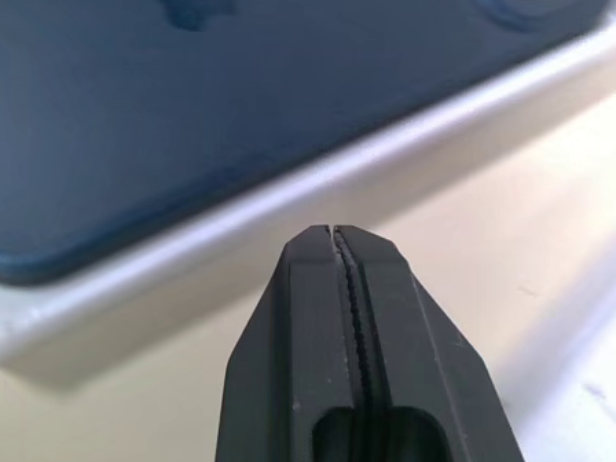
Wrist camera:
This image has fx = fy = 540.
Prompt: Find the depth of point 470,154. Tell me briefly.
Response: The z-distance from the camera to point 470,154 is 0.154 m.

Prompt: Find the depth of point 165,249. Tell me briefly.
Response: The z-distance from the camera to point 165,249 is 0.111 m.

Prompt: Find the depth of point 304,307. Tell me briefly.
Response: The z-distance from the camera to point 304,307 is 0.069 m.

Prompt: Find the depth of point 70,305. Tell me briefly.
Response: The z-distance from the camera to point 70,305 is 0.105 m.

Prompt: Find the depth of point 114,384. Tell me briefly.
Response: The z-distance from the camera to point 114,384 is 0.113 m.

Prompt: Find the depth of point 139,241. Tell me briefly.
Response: The z-distance from the camera to point 139,241 is 0.109 m.

